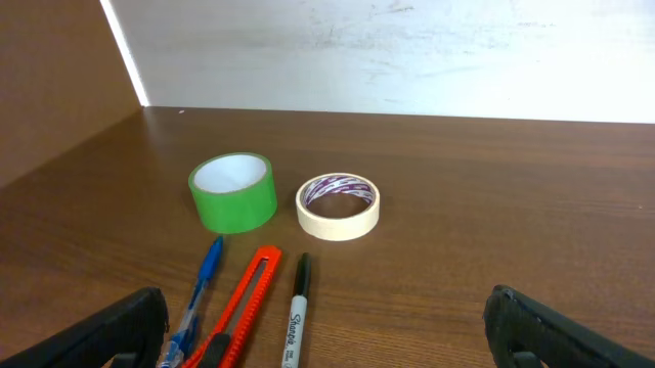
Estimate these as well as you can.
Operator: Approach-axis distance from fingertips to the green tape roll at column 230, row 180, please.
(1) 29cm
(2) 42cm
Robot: 1
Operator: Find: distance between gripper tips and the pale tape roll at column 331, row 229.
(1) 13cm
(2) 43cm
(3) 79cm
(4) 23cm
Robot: 4
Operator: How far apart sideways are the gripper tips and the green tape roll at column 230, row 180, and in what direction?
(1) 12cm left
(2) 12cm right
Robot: 1
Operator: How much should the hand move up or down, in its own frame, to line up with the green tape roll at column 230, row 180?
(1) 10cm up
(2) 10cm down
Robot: 2
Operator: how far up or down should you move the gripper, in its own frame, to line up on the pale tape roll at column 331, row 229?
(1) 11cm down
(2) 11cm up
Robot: 1
